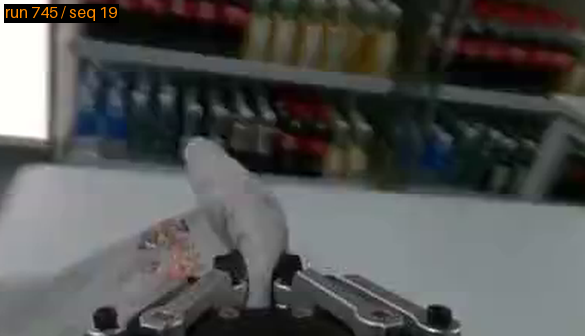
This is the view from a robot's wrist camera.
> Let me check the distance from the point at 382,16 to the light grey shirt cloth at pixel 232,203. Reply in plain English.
They're about 125.4 cm apart.
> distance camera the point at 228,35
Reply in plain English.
Looks like 135.0 cm.
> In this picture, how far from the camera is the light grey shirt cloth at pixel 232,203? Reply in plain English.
Maybe 24.5 cm.
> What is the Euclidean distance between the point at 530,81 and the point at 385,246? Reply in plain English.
Around 123.9 cm.
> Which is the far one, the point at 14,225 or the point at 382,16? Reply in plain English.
The point at 382,16 lies farther out.
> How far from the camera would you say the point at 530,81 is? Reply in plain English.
Around 160.4 cm.
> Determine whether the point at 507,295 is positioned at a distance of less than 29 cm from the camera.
No.
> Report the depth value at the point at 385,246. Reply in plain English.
It's about 58.3 cm away.
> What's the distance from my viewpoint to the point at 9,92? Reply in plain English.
Maybe 185.2 cm.
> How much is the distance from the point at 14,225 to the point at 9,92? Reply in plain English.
That's roughly 165.9 cm.
